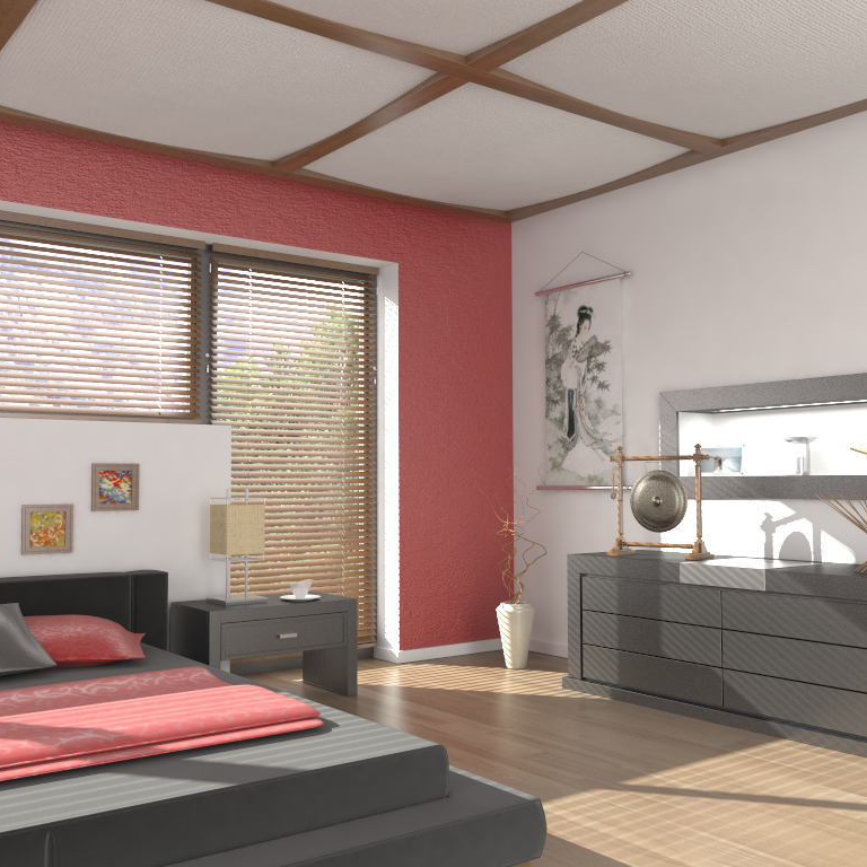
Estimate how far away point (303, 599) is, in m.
4.411
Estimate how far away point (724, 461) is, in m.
4.707
